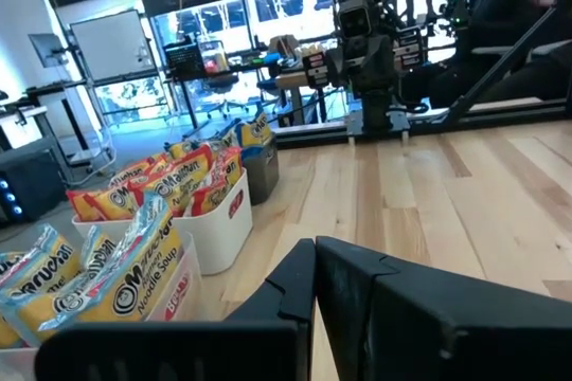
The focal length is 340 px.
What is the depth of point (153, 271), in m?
0.275
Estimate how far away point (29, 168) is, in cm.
274.5
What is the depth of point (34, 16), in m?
3.480
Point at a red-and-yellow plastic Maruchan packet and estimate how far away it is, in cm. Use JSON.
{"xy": [88, 213], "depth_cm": 42.1}
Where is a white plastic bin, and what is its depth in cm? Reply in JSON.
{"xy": [219, 229], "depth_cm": 39.4}
